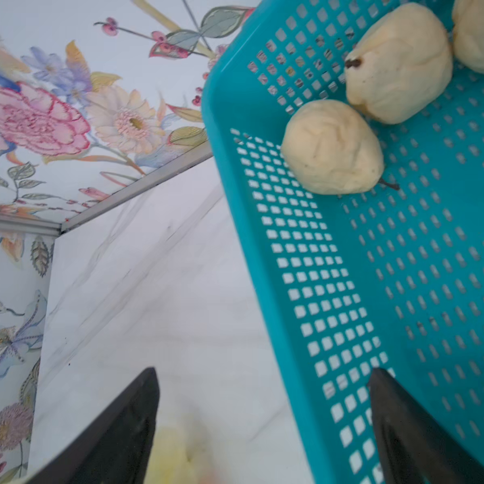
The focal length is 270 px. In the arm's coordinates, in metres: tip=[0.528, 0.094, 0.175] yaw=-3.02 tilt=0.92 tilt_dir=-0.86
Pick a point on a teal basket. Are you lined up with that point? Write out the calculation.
Teal basket: at (479, 279)
Spot straight below the gripper: (357, 351)
Offset right in the image ≈ 0.072 m
Offset up in the image ≈ 0.044 m
Image right, in the arm's axes = (cos(yaw), sin(yaw)) = (cos(-3.02), sin(-3.02)) = (-0.993, -0.121)
Image up, in the arm's axes = (-sin(yaw), cos(yaw)) = (0.121, -0.993)
Move = offset right × image right + offset up × image up = 0.072 × (-0.993, -0.121) + 0.044 × (0.121, -0.993) = (-0.066, -0.052) m
New position = tip + move = (0.528, 0.094) + (-0.066, -0.052) = (0.462, 0.042) m
Distance to move = √((-0.066)² + (-0.052)²) = 0.084 m
Lined up (within 0.02 m)? 0.084 ≥ 0.02, so no
